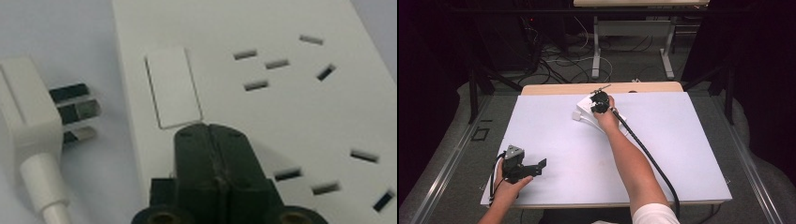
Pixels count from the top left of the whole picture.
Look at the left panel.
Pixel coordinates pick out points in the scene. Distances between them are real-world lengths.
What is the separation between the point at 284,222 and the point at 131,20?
100 millimetres

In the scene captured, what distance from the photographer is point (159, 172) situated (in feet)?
0.326

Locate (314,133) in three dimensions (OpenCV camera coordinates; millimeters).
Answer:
(35, 7, 123)

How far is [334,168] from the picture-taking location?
117 millimetres

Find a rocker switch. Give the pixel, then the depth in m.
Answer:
(173, 86), 0.130 m

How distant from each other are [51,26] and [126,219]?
0.318 ft

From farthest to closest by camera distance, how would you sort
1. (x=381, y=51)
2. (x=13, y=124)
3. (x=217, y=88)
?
(x=381, y=51), (x=217, y=88), (x=13, y=124)

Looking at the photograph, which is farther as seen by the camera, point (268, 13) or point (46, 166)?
point (268, 13)

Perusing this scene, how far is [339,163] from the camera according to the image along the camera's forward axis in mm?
118

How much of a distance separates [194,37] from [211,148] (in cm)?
6.1

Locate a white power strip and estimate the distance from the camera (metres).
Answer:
(296,126), 0.124 metres

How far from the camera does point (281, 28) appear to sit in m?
0.143

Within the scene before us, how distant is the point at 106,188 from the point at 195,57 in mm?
56

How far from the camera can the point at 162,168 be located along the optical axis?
0.329 ft

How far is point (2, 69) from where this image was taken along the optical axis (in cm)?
12.1

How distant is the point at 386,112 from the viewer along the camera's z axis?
0.127m

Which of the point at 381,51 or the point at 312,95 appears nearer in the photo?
the point at 312,95

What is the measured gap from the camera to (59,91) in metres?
0.141

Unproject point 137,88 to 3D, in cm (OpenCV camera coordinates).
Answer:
(-2.0, -0.8, 13.1)
